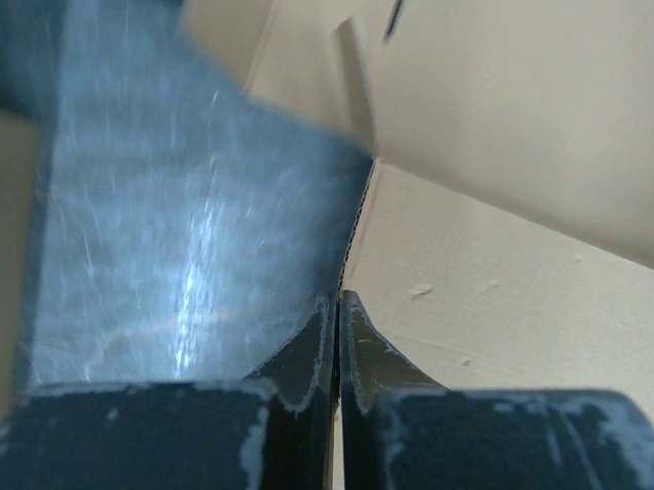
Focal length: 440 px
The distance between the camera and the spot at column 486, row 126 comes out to 28.4 centimeters.
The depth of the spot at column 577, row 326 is 29.4 centimeters.
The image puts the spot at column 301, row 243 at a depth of 28.1 centimeters.
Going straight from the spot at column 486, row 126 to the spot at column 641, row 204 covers 12.8 centimeters.
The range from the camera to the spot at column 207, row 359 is 28.2 centimeters.
